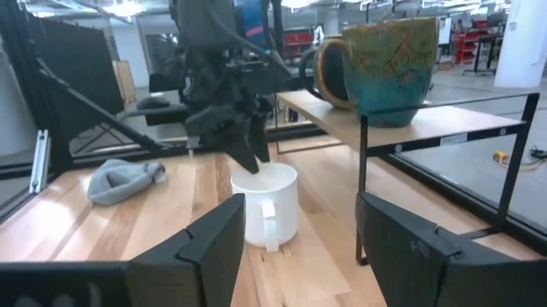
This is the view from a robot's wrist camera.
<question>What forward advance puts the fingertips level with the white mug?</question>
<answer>189 mm.</answer>
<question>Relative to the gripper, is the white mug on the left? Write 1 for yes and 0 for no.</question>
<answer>1</answer>
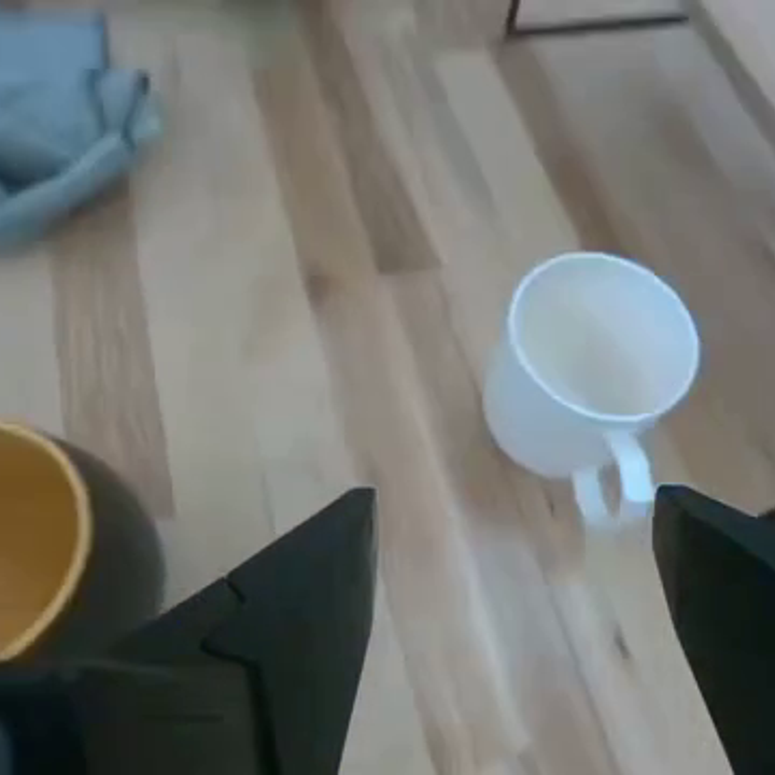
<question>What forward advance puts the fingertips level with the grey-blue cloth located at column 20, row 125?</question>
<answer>312 mm.</answer>
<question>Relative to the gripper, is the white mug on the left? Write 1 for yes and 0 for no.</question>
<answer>0</answer>
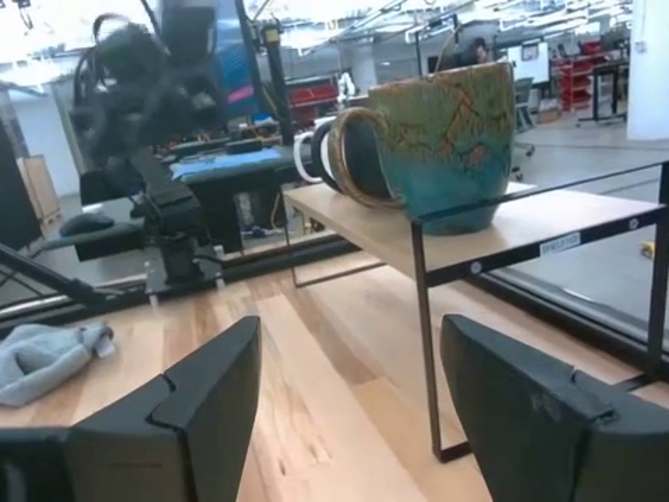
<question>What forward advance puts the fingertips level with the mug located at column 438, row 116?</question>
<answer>211 mm.</answer>
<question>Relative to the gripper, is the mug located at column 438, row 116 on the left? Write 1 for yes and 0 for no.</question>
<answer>0</answer>
